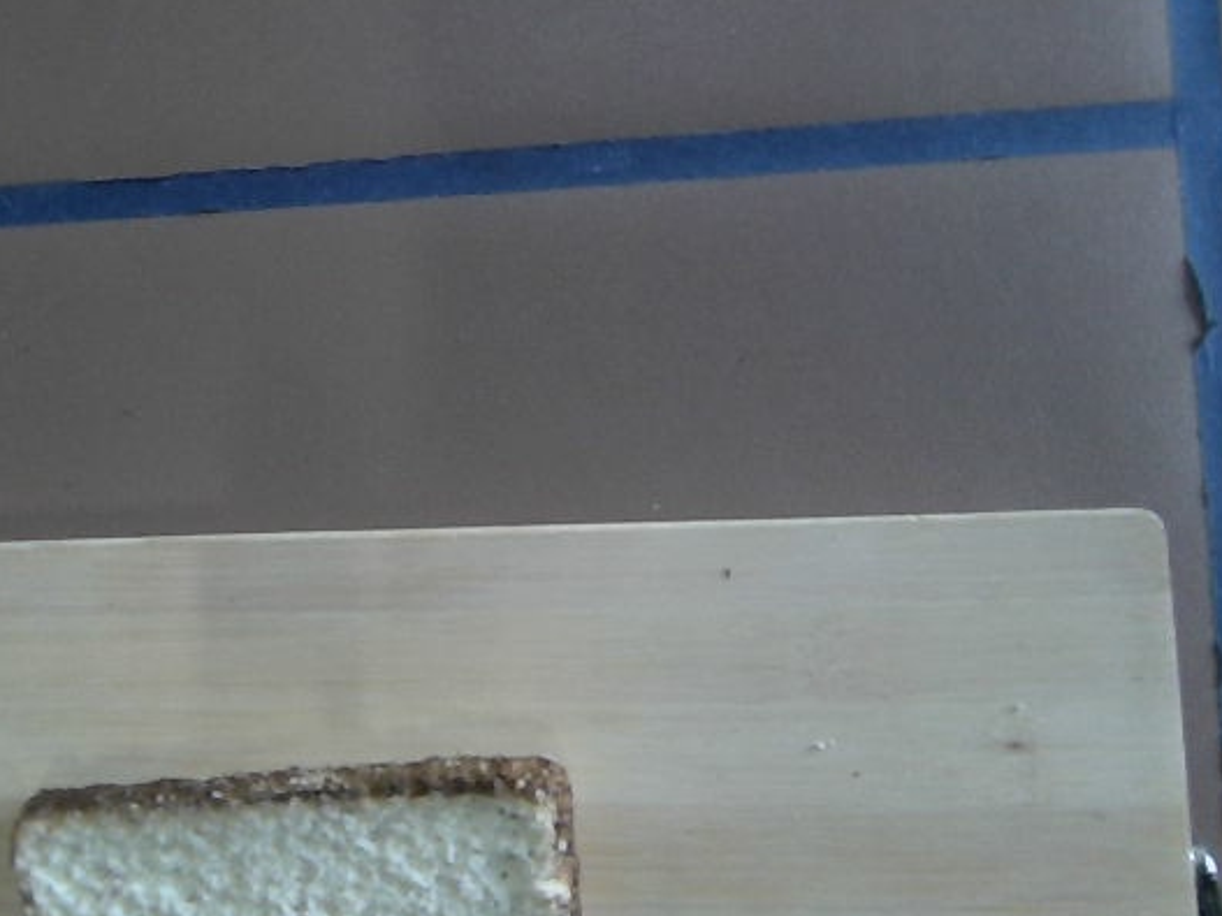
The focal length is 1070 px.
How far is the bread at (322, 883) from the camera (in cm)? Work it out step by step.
Real span: about 11.1 cm
Edges: (19, 883), (576, 883)
Span in the image = 576 - 19 = 557 px
Depth = focal length * real span / span in the image = 1070 * 11.1 / 557 = 21.3 cm
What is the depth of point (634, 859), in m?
0.210
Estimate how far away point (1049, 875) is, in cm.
20.1
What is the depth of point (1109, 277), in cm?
22.1
